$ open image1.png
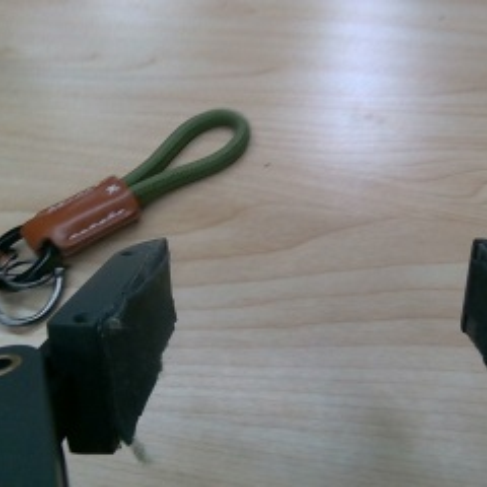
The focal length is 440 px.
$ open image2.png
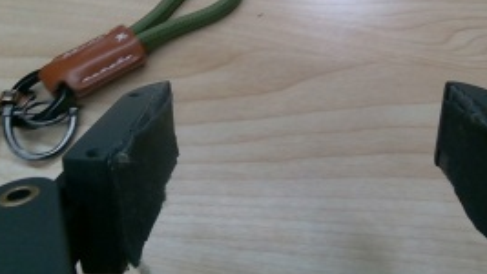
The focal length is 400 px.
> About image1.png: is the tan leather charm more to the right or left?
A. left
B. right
A
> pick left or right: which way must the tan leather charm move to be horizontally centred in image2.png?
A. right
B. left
A
